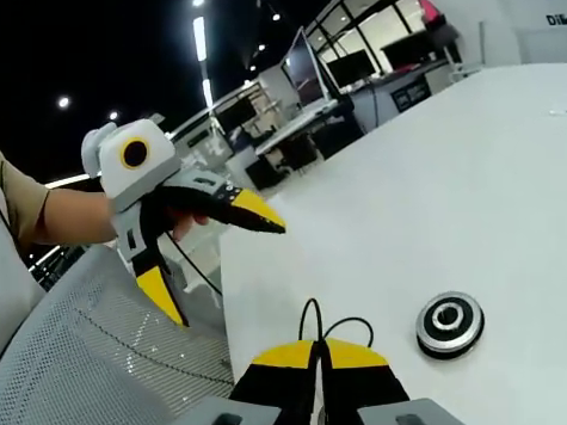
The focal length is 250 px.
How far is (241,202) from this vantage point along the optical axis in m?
0.197

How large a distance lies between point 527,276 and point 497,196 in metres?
0.107

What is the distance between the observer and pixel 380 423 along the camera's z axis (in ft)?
0.137

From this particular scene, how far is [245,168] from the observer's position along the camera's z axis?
3284mm

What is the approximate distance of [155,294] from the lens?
0.150 meters

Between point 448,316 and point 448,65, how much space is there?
94.87 inches

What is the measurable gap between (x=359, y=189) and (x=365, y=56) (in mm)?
2554

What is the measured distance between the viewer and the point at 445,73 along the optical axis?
161.5 cm

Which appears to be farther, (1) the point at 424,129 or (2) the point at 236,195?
(1) the point at 424,129

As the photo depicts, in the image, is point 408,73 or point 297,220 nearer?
point 297,220

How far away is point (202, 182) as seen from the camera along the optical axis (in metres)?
0.220

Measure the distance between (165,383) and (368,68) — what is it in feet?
9.297

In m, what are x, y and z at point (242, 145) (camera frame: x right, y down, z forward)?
(-0.566, -0.908, 3.325)

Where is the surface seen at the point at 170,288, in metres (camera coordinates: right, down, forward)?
(-0.079, 0.051, 0.156)

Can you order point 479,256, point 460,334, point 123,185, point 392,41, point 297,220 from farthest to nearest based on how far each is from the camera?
point 392,41, point 297,220, point 123,185, point 479,256, point 460,334

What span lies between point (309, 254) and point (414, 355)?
7.23 inches

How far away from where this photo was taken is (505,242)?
141mm

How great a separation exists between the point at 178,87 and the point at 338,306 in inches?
172.16

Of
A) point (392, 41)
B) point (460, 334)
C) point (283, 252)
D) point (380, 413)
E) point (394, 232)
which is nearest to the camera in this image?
point (380, 413)

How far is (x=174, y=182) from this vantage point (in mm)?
220

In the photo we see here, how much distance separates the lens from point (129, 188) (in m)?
0.192

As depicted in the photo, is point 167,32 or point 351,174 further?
point 167,32

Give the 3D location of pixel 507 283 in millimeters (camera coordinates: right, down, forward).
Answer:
(150, 50, 116)
